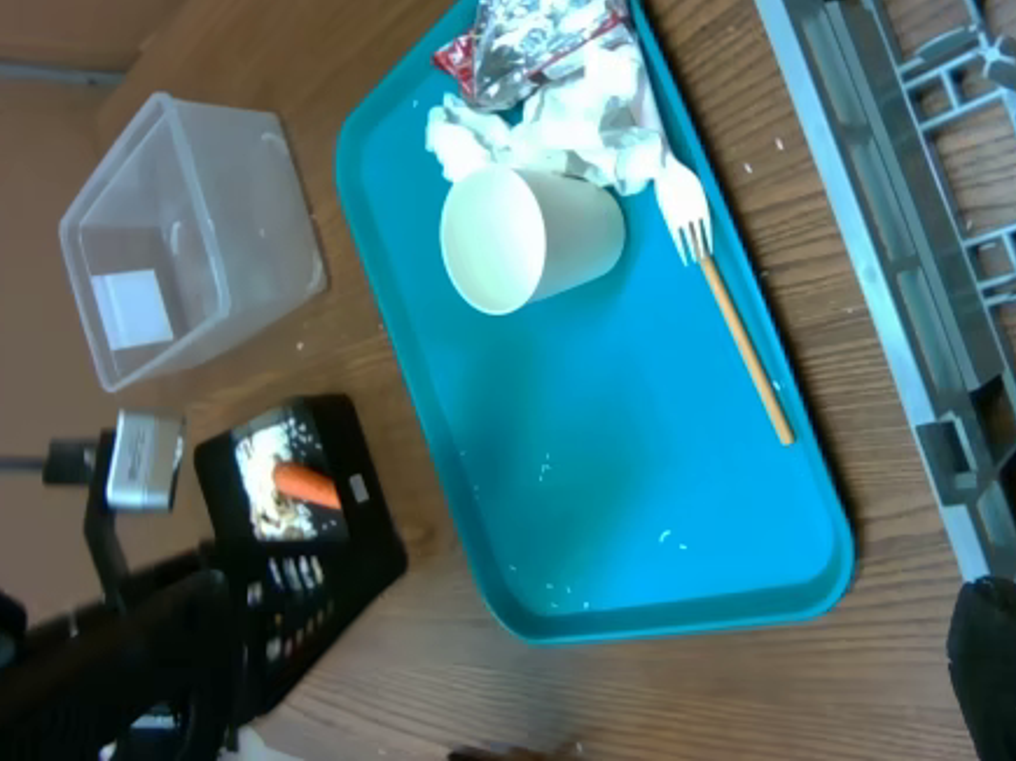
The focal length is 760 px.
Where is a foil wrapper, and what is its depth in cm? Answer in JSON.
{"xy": [552, 3], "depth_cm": 40.2}
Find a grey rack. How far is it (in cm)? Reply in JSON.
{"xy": [947, 306], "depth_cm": 28.3}
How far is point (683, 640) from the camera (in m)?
0.471
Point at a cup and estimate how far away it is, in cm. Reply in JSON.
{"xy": [533, 222], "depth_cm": 36.7}
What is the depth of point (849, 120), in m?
0.276
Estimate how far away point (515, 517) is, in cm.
54.2
